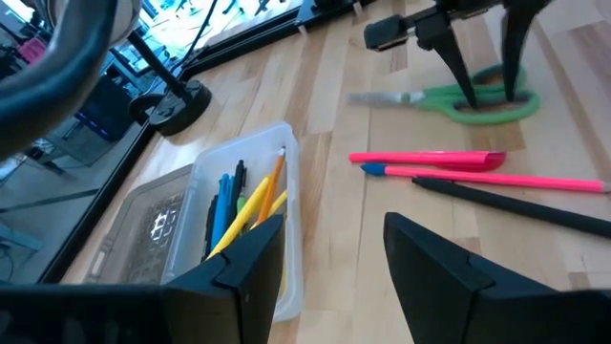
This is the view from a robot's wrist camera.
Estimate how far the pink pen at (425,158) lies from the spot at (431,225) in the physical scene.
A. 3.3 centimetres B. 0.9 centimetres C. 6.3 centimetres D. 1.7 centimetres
C
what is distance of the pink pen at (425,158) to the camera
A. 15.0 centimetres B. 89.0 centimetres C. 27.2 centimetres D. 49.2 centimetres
C
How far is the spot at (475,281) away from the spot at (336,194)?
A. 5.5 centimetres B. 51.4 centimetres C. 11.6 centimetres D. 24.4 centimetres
D
